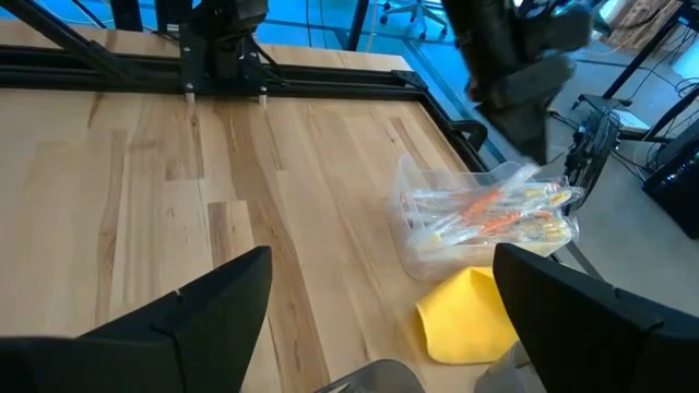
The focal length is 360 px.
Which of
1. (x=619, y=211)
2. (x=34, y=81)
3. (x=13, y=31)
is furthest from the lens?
(x=619, y=211)

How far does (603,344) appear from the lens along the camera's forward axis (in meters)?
0.066

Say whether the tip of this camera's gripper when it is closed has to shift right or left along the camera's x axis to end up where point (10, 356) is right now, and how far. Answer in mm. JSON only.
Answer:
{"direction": "left", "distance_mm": 44}

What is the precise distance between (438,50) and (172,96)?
127.53 inches

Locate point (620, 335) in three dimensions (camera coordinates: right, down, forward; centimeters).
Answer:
(4.7, 2.5, 6.2)

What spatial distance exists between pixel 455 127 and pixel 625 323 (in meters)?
0.599

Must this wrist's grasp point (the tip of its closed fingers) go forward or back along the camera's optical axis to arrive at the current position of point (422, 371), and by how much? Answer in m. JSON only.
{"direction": "forward", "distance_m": 0.231}

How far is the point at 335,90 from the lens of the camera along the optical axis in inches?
24.71

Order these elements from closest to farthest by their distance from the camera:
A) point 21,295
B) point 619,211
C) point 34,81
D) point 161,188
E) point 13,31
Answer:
point 21,295 → point 161,188 → point 34,81 → point 13,31 → point 619,211

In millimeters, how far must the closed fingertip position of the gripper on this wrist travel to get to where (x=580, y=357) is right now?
54

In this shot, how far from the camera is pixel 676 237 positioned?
2221mm

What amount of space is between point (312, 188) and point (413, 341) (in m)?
0.225

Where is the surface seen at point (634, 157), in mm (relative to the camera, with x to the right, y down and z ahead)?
(2210, -309, 2779)

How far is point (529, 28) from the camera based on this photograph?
300mm

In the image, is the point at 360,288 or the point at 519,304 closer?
the point at 519,304

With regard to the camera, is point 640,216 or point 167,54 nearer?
point 167,54

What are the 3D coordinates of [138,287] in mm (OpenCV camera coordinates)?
(-202, 85, 325)

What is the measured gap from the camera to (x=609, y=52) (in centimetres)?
438.4

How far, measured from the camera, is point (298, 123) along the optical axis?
555mm

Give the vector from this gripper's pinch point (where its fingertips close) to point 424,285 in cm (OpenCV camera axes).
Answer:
(6.9, 8.5, 30.2)

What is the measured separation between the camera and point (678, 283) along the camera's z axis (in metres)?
1.921

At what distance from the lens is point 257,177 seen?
458 millimetres

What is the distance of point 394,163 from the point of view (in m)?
0.551

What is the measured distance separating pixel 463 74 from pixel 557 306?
333.8 centimetres

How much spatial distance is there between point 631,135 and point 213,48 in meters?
3.386

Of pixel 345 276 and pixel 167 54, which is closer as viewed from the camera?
pixel 345 276

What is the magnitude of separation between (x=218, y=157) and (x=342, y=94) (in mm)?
267
